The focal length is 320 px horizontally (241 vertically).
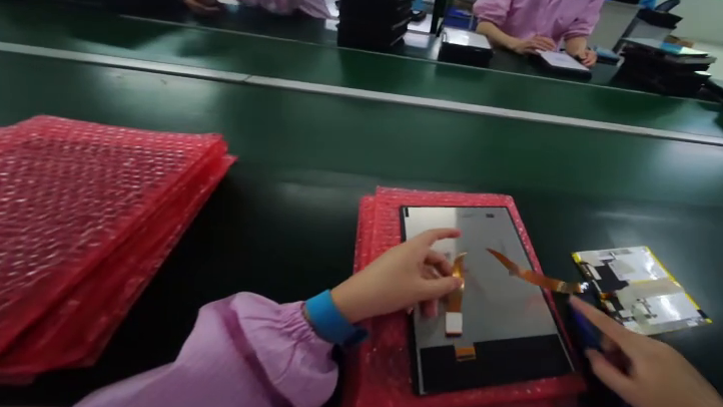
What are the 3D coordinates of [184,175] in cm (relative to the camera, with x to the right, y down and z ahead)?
(-17.8, -4.2, 39.4)

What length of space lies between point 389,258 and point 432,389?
0.460 feet

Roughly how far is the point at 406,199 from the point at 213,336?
25.1 cm

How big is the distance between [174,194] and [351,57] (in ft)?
2.68

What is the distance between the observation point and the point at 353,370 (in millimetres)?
296

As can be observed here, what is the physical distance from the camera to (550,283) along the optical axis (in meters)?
0.29

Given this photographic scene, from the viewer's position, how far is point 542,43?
86.9 cm

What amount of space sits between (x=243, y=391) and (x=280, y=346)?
0.04 metres

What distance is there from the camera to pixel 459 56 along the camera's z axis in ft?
2.91

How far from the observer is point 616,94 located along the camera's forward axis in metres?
0.81

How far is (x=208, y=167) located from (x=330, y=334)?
278 millimetres

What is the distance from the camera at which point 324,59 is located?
1262 mm

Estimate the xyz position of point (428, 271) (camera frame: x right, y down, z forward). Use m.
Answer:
(0.070, 0.092, 0.333)

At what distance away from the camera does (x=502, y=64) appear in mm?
1095

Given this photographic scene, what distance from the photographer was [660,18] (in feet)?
8.13

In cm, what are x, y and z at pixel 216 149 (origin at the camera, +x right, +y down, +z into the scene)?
(-16.2, -8.6, 42.5)

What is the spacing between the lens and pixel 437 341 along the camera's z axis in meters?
0.30

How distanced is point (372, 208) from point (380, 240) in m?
0.06
